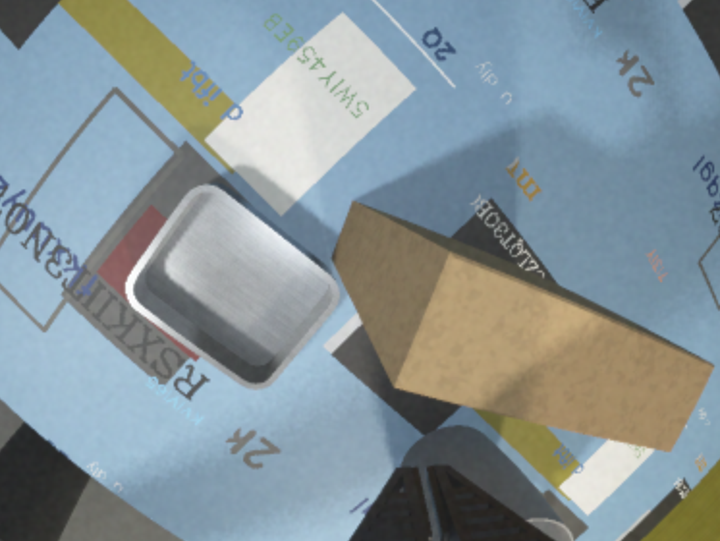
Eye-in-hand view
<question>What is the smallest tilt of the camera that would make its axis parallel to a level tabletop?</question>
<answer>Around 75°.</answer>
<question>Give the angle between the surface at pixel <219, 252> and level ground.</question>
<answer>Around 0°.</answer>
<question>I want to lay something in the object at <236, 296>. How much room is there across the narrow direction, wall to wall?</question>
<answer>Around 0.06m.</answer>
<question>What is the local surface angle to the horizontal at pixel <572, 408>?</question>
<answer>Around 0°.</answer>
